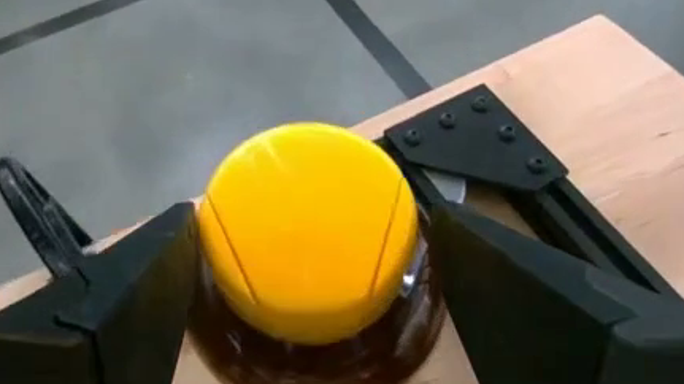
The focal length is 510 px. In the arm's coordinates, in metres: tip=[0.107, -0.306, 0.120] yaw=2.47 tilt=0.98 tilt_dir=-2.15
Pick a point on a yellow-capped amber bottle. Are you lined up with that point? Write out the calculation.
Yellow-capped amber bottle: pixel (308, 264)
Spot straight below the gripper: (323, 222)
Error right in the image ~ -0.003 m
Error up in the image ~ -0.011 m
Image right, in the arm's axes = (cos(yaw), sin(yaw)) = (cos(2.47), sin(2.47)) = (-0.783, 0.622)
Image up, in the arm's axes = (-sin(yaw), cos(yaw)) = (-0.622, -0.783)
Move = error right * image right + error up * image up = -0.003 * (-0.783, 0.622) + (-0.011) * (-0.622, -0.783) = (0.009, 0.007) m
Goal = tip + move = (0.107, -0.306) + (0.009, 0.007) = (0.116, -0.299) m
Distance to move = sqrt(0.009**2 + 0.007**2) = 0.011 m
Lined up (within 0.02 m)? 0.011 < 0.02, so yes
